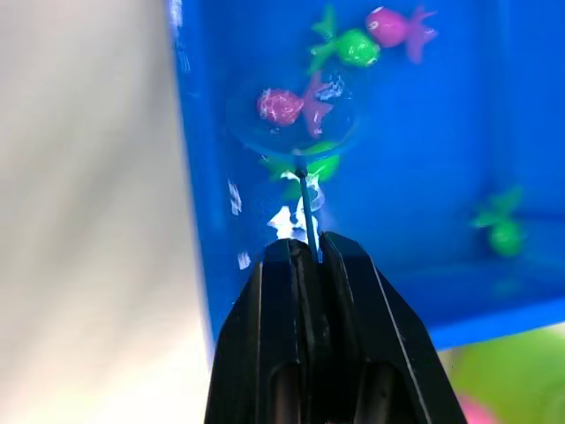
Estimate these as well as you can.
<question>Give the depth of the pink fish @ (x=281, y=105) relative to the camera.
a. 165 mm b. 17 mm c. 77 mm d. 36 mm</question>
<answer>a. 165 mm</answer>
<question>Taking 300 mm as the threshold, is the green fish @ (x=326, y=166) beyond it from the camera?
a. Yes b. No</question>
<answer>b. No</answer>
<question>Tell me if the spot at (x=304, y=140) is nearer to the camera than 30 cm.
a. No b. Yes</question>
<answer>b. Yes</answer>
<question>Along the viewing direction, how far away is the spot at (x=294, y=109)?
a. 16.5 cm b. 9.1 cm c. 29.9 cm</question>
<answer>a. 16.5 cm</answer>
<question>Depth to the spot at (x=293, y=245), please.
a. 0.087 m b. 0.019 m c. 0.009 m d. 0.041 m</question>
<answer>a. 0.087 m</answer>
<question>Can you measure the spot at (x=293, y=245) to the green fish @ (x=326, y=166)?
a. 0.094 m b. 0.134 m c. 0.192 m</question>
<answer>a. 0.094 m</answer>
